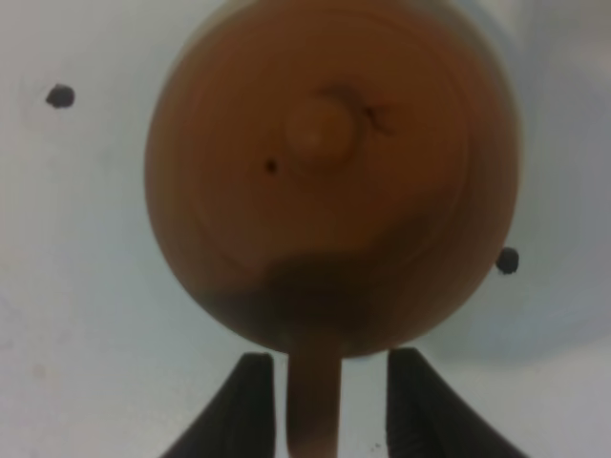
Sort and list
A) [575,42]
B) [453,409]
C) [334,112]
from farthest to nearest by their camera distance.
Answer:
1. [575,42]
2. [334,112]
3. [453,409]

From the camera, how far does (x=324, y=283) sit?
118 mm

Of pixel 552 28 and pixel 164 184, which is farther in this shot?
pixel 552 28

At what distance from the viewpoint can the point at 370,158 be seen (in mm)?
115

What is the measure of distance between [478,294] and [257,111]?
9.8 cm

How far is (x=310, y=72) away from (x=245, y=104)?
15 mm

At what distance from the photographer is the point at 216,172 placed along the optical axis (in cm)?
11.8

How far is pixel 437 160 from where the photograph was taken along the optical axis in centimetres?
11.7

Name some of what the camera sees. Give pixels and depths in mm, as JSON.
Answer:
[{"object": "lid knob", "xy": [319, 133], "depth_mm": 111}]

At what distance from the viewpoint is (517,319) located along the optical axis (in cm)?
17.8

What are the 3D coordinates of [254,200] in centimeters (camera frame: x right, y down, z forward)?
(-1.1, -0.6, 11.6)

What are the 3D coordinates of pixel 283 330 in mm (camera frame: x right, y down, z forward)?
(-5, 22, 125)

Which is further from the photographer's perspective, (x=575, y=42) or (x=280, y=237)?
(x=575, y=42)

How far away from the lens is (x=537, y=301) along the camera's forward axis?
0.178 m

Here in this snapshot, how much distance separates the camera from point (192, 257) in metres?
0.124

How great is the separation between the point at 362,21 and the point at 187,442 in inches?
3.54

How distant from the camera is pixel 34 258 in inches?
7.41
